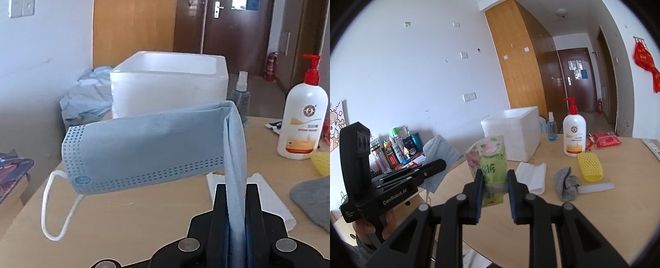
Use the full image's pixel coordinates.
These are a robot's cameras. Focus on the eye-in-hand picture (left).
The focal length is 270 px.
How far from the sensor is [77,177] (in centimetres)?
13.3

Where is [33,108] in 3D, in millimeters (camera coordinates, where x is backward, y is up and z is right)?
(-1270, 118, -688)

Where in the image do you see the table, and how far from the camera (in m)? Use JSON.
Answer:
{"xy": [129, 238], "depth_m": 0.312}

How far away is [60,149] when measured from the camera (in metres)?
1.570

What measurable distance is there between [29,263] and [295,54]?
10.925ft

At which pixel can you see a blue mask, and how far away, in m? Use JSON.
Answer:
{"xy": [146, 150], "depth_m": 0.126}

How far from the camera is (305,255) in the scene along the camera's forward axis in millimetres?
67

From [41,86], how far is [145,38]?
76.8 cm

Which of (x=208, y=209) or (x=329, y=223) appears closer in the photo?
(x=329, y=223)

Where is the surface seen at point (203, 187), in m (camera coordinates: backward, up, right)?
(-0.401, -0.082, 0.056)

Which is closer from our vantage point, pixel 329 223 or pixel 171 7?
pixel 329 223

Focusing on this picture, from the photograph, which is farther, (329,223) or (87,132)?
(329,223)

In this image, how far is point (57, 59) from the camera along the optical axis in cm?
140.2

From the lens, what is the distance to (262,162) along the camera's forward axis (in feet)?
1.506

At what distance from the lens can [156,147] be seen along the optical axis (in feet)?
0.410

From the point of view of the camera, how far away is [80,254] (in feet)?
0.943

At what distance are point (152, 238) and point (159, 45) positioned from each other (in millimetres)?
1577

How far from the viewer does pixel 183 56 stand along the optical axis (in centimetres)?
51.5

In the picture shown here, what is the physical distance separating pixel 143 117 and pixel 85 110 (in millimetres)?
1377
